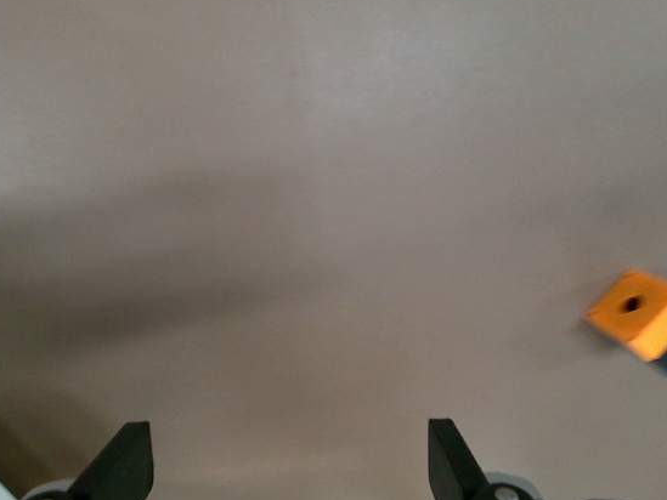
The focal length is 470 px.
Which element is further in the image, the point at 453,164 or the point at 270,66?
the point at 453,164

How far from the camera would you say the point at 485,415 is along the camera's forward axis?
0.560 meters

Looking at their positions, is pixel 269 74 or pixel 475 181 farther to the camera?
pixel 475 181

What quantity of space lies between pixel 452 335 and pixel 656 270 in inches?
9.59

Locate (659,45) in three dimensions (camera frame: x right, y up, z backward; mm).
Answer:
(321, 202, -472)

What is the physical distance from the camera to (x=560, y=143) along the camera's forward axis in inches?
19.12

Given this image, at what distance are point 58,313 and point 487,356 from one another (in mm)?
465

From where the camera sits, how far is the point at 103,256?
461 millimetres

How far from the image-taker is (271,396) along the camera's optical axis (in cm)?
52.0

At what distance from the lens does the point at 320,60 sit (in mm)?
438

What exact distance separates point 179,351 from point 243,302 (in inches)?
3.47

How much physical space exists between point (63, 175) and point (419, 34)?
1.185ft

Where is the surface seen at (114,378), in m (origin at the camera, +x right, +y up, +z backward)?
(-0.235, -0.137, -0.494)

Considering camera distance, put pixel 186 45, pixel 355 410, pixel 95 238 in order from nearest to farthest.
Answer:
pixel 186 45 → pixel 95 238 → pixel 355 410

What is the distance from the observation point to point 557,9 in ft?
1.480

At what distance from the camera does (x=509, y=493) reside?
0.104 meters

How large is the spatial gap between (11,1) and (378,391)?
1.698 ft

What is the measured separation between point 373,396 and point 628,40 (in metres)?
0.450

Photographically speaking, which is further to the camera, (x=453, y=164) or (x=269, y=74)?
(x=453, y=164)

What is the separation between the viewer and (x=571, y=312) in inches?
21.16

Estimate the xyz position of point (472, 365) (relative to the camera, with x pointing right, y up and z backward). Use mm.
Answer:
(158, -133, -541)

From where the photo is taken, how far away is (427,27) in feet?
1.448

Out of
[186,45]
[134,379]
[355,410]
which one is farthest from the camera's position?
[355,410]
